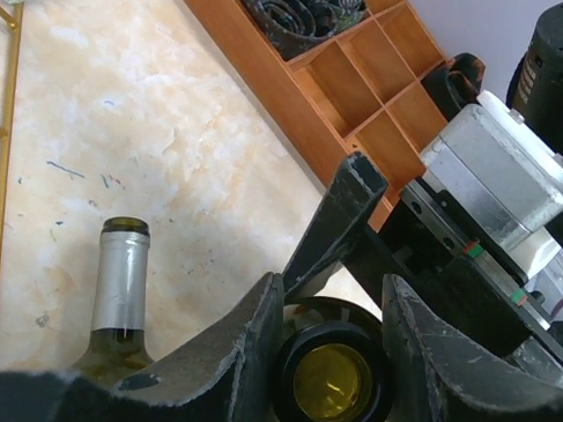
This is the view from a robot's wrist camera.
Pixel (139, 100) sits 40.8 centimetres from the camera.
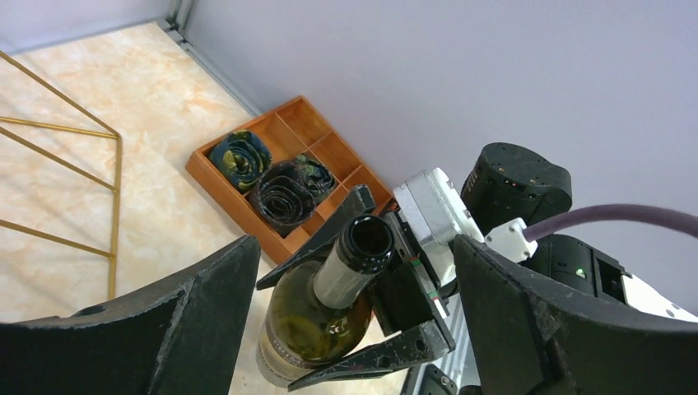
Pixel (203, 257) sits 46.9 centimetres from the camera.
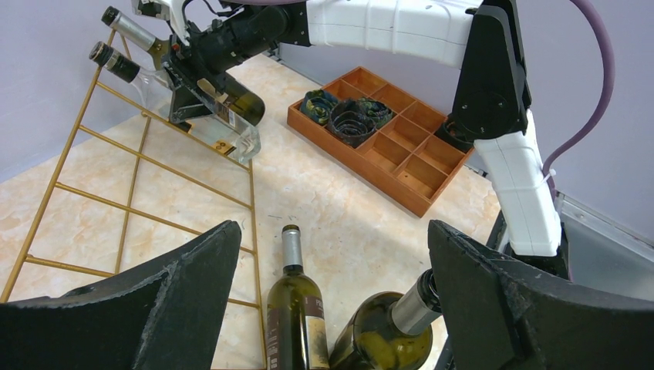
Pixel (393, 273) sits 54.8 centimetres from the camera.
